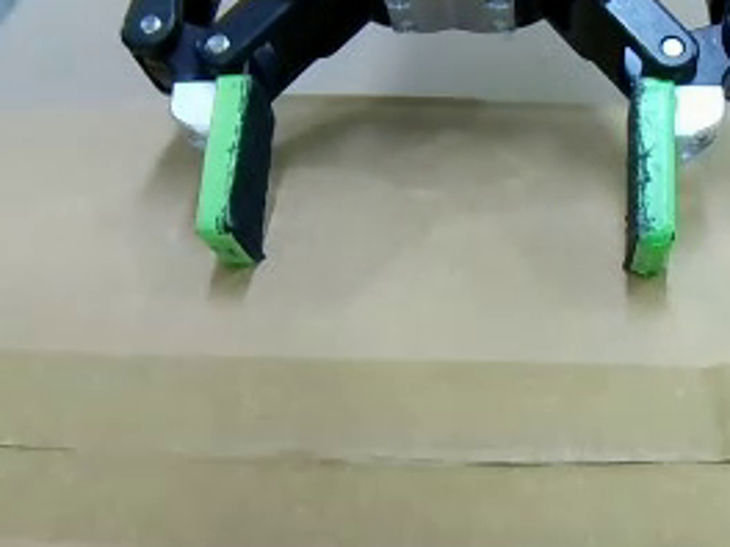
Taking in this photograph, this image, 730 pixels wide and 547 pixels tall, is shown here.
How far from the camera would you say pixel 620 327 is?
0.21 meters

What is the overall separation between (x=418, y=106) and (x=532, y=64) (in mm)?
222

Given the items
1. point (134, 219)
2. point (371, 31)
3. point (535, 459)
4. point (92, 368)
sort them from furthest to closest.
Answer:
point (371, 31)
point (134, 219)
point (92, 368)
point (535, 459)

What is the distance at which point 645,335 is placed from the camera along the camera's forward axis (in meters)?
0.20

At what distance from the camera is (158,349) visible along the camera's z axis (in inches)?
8.51

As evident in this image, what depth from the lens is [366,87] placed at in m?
0.48

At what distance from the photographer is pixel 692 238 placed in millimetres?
224

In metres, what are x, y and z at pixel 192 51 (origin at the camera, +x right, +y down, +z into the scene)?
(-0.041, -0.052, 0.231)

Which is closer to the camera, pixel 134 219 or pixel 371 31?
pixel 134 219

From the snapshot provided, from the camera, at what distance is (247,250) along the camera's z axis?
227mm

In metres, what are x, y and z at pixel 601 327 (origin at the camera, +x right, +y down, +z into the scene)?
(0.049, 0.011, 0.206)

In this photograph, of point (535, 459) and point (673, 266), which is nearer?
point (535, 459)

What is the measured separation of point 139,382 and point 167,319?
0.74 inches

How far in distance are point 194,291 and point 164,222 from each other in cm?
2.9

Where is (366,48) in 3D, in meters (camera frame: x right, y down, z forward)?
(-0.002, -0.114, 0.504)

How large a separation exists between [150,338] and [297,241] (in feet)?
0.14

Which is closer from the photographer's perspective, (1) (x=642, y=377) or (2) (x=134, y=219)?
(1) (x=642, y=377)

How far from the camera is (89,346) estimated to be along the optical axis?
8.64 inches

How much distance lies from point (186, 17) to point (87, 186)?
0.06 m

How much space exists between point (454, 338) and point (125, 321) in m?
0.07

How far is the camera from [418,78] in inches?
18.77

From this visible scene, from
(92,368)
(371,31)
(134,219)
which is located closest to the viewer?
(92,368)

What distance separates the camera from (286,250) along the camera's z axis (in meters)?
0.24
